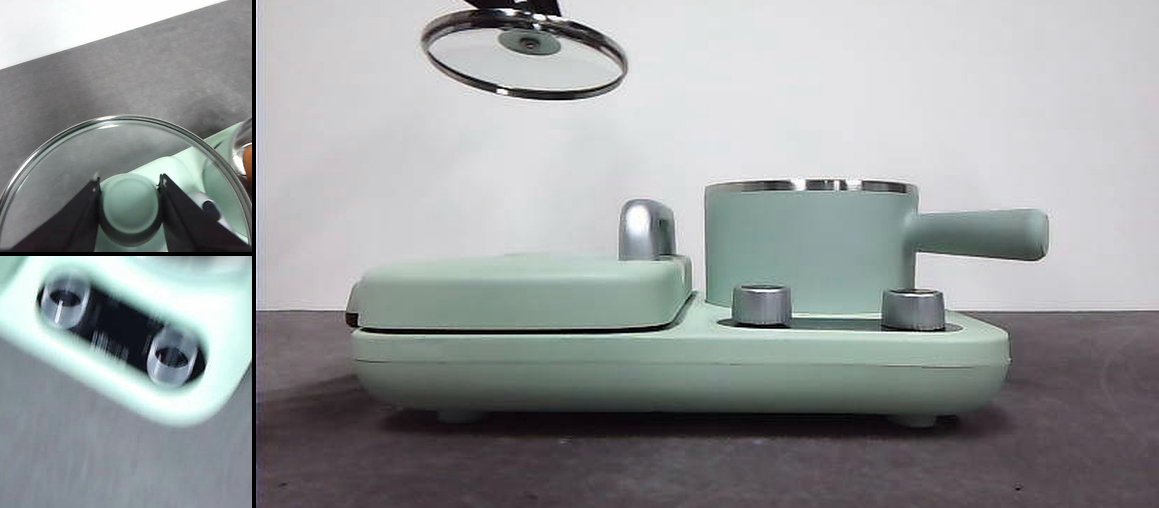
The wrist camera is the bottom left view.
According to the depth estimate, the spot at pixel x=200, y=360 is thirty-four centimetres from the camera.
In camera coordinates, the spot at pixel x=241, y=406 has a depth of thirty-nine centimetres.
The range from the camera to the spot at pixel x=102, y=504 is thirty-nine centimetres.
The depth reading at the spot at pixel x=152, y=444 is thirty-nine centimetres.
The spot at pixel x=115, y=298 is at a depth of thirty-four centimetres.
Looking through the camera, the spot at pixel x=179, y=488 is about thirty-nine centimetres away.
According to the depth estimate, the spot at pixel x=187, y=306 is thirty-four centimetres from the camera.
